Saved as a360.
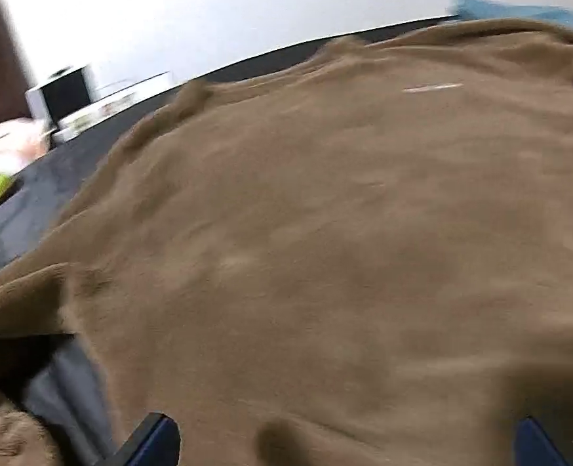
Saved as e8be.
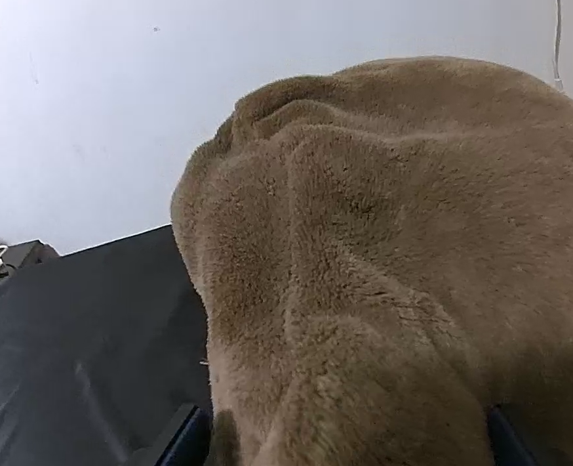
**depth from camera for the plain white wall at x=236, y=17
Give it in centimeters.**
71.5 cm

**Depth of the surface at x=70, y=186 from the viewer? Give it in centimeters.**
81.9 cm

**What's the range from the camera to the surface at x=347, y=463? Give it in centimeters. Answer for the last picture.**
6.7 cm

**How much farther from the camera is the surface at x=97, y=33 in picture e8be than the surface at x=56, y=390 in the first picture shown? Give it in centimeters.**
48.7 cm

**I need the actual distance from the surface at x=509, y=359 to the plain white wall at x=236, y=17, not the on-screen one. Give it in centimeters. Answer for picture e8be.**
79.1 cm

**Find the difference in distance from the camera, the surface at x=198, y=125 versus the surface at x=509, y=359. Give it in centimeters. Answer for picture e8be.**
71.1 cm

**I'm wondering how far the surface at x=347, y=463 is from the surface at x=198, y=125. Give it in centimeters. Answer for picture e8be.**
80.9 cm

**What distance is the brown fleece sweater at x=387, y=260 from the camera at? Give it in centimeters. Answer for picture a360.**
20.9 cm

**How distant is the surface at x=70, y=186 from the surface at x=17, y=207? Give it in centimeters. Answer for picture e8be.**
16.3 cm

